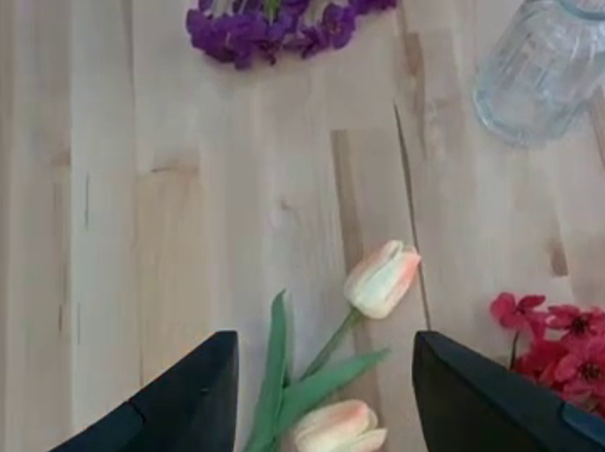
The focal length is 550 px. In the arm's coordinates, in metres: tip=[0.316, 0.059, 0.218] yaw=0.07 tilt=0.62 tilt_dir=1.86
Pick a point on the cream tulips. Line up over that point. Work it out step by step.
Cream tulips: pixel (361, 363)
Where the gripper would land: (362, 389)
Offset right in the image ≈ 0.000 m
Offset up in the image ≈ 0.015 m
Image right, in the arm's axes = (cos(yaw), sin(yaw)) = (cos(0.07), sin(0.07)) = (0.998, 0.070)
Image up, in the arm's axes = (-sin(yaw), cos(yaw)) = (-0.070, 0.998)
Move = offset right × image right + offset up × image up = 0.000 × (0.998, 0.070) + 0.015 × (-0.070, 0.998) = (-0.001, 0.015) m
Goal = tip + move = (0.316, 0.059) + (-0.001, 0.015) = (0.315, 0.074) m
Distance to move = √((-0.001)² + 0.015²) = 0.015 m
Lined up to begin with (within 0.02 m)? 0.015 < 0.02, so yes
